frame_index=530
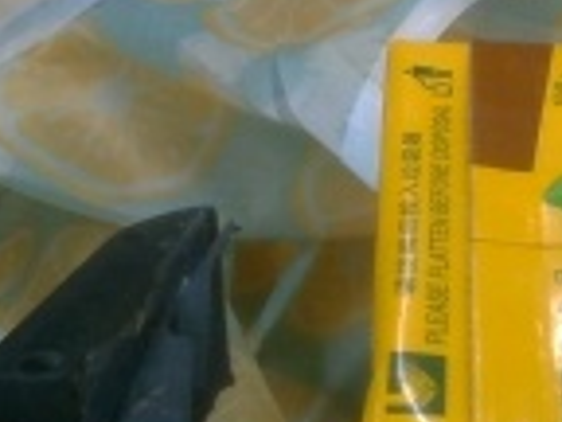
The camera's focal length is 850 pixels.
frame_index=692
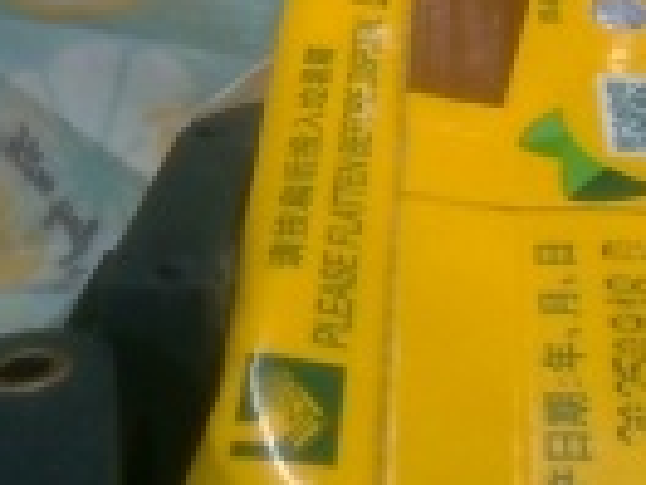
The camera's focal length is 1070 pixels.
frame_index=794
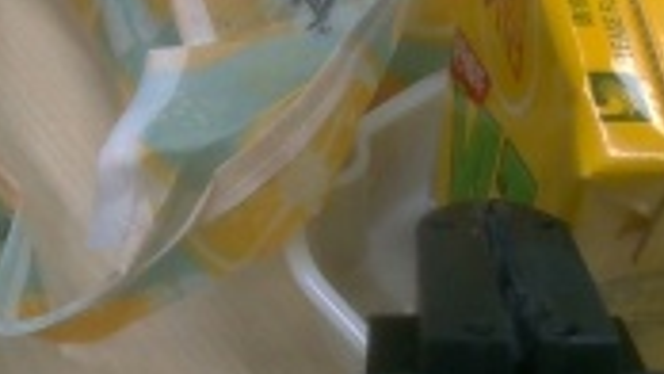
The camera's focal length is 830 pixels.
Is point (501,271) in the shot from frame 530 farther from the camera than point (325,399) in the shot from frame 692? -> yes
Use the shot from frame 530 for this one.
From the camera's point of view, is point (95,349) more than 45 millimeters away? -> yes
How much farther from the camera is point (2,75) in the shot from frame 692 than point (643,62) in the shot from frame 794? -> 62 millimeters
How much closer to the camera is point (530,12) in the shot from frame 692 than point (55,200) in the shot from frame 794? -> 116 millimeters
